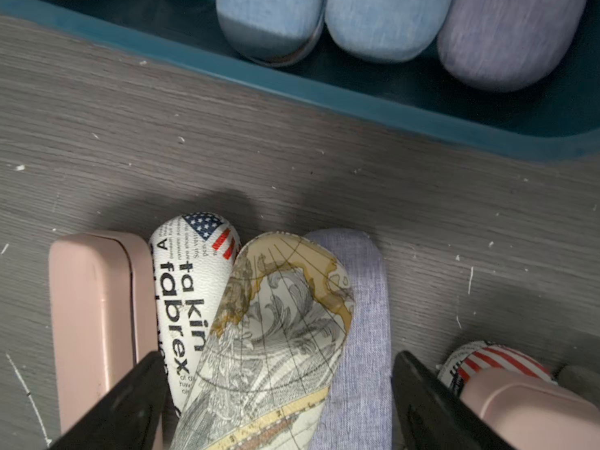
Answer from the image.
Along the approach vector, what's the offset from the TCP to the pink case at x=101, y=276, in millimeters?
Around 48 millimeters forward.

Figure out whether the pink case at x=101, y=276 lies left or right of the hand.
Looks like left.

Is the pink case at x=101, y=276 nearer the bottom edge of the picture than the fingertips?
No.

